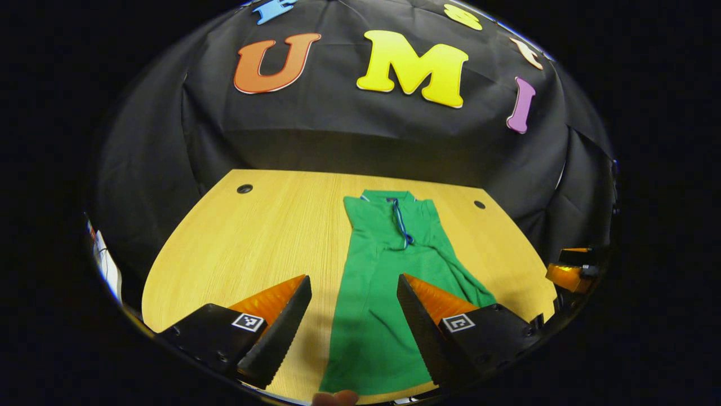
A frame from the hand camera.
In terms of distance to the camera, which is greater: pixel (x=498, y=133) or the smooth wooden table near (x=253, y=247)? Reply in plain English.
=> Pixel (x=498, y=133) is farther.
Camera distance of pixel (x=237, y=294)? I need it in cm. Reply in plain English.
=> Somewhere near 21.9 centimetres.
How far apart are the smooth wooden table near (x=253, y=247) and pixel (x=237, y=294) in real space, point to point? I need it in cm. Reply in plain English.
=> It comes to 12.0 centimetres.
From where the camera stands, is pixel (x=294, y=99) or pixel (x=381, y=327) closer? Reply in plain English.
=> Looks like pixel (x=381, y=327).
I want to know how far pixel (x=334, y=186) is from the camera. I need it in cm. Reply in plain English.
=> Roughly 55.7 centimetres.
